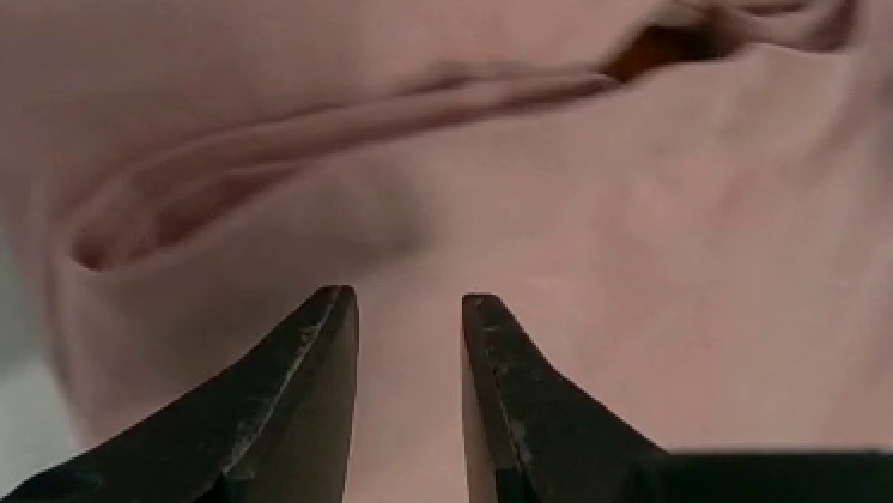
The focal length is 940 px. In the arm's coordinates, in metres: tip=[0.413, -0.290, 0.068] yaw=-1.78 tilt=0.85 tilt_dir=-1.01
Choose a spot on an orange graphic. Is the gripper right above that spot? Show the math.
Orange graphic: pixel (657, 53)
Going straight down, the gripper lands at: (331, 267)
Offset right in the image ≈ 0.085 m
Offset up in the image ≈ 0.028 m
Image right, in the arm's axes = (cos(yaw), sin(yaw)) = (cos(-1.78), sin(-1.78)) = (-0.208, -0.978)
Image up, in the arm's axes = (-sin(yaw), cos(yaw)) = (0.978, -0.208)
Move = offset right × image right + offset up × image up = 0.085 × (-0.208, -0.978) + 0.028 × (0.978, -0.208) = (0.010, -0.089) m
New position = tip + move = (0.413, -0.290) + (0.010, -0.089) = (0.423, -0.379) m
Length of the move = √(0.010² + (-0.089)²) = 0.090 m
Lined up (within 0.02 m)? 0.090 ≥ 0.02, so no
